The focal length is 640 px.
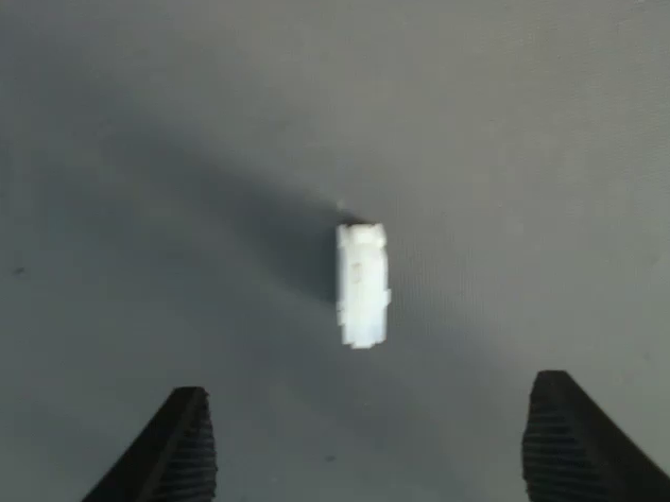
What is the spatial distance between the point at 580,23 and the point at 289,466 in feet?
0.404

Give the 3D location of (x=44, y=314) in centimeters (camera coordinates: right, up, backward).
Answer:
(-8.1, -1.8, -18.0)

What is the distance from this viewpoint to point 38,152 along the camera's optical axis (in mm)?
165

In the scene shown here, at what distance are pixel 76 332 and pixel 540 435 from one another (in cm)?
13.1

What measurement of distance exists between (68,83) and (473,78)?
0.327 feet

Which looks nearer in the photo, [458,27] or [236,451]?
[458,27]

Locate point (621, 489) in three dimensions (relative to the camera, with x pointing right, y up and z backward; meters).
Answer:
(0.036, -0.030, -0.081)

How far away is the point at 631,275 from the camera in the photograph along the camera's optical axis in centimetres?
18.1

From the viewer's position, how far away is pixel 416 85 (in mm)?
162

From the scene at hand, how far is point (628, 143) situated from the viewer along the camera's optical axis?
0.168 meters

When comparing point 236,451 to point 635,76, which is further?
point 236,451

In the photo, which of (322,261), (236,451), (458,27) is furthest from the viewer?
(236,451)

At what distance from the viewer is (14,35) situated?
155 mm

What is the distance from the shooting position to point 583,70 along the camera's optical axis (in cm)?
16.1

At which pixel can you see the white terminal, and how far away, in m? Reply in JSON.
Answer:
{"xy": [363, 284], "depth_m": 0.160}

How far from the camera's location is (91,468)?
19.8cm

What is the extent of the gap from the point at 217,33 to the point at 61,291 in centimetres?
8.2

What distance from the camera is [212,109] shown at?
0.533 ft
